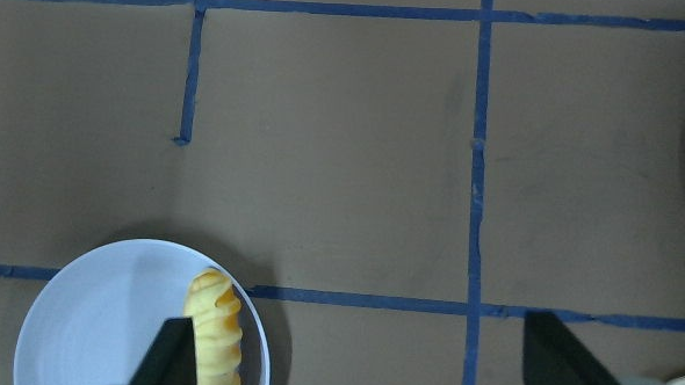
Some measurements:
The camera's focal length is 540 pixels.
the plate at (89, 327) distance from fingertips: 35.7 cm
